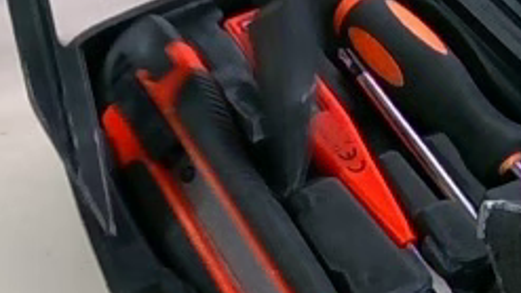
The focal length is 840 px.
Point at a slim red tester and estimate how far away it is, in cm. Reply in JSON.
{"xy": [340, 150], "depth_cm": 24.5}
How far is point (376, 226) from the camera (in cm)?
22.6
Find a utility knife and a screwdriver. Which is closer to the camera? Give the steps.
Utility knife: at (233, 237), depth: about 22.9 cm
Screwdriver: at (435, 108), depth: about 25.3 cm
Comparison: 22.9 < 25.3
Answer: utility knife
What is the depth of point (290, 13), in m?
0.226
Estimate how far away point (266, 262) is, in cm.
22.2
